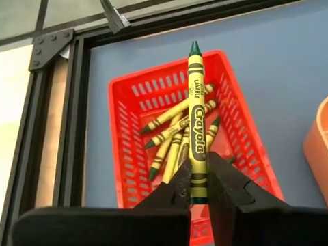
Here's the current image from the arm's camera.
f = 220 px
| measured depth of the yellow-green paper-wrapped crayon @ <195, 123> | 106 millimeters. |
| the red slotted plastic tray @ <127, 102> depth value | 233 millimeters. |
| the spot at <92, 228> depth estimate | 36 millimeters. |
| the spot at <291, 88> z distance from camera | 239 millimeters. |
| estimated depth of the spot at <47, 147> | 267 millimeters. |
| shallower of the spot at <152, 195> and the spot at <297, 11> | The spot at <152, 195>. |
